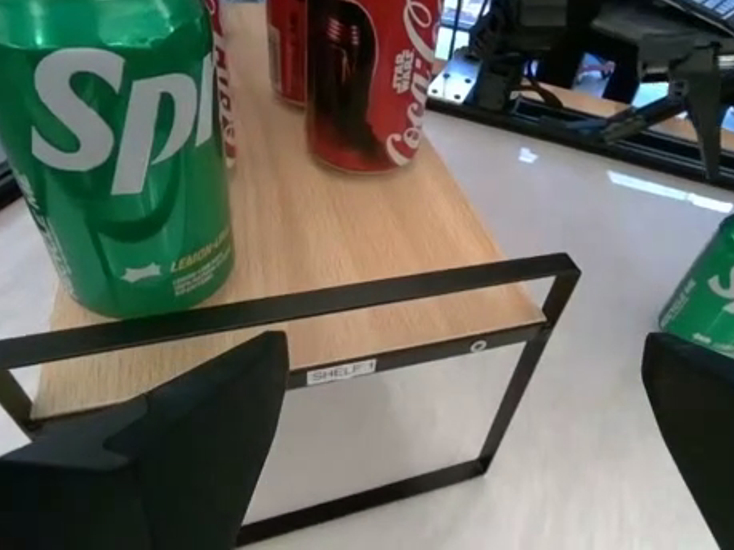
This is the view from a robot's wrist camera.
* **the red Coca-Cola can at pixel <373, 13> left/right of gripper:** Left
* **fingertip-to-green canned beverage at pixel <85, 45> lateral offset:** 9 cm to the left
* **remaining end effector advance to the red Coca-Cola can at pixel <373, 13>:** 15 cm
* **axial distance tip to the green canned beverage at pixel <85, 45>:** 4 cm
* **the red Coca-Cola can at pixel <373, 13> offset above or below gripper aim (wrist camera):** 8 cm up
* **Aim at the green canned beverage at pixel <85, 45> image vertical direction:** Up
